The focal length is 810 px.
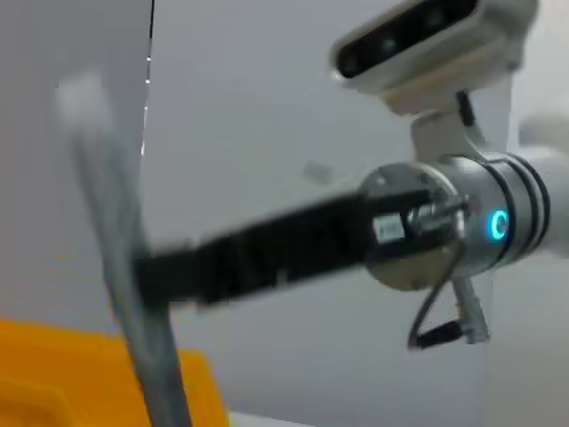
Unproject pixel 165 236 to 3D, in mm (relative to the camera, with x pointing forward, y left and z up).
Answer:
(911, 134, -26)

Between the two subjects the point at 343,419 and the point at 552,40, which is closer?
the point at 343,419

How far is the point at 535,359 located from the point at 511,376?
0.093 meters

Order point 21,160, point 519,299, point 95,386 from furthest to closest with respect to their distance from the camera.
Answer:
point 519,299, point 21,160, point 95,386

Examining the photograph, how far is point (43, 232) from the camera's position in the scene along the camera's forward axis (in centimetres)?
74.0

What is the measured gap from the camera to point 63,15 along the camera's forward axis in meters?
0.742

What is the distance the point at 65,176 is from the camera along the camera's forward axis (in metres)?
0.767

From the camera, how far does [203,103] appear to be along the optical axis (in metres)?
0.904

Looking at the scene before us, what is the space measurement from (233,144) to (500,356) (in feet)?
6.336

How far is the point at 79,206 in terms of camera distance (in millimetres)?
796

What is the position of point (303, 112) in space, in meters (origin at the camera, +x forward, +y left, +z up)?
(0.899, -0.020, 0.111)

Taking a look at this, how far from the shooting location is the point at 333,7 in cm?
89.4

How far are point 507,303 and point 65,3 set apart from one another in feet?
6.947

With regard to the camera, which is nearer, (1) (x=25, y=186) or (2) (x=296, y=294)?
(1) (x=25, y=186)

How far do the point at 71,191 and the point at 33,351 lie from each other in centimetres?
25.0

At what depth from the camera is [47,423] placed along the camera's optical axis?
1.305ft

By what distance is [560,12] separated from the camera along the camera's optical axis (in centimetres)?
261.9

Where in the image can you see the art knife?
(128, 282)
